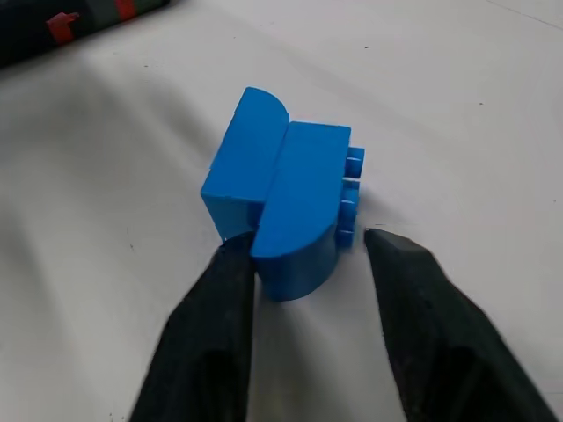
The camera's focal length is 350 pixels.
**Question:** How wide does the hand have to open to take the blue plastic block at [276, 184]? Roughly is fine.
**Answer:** approximately 5 centimetres

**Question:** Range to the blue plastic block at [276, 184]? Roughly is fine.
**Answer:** approximately 9 centimetres

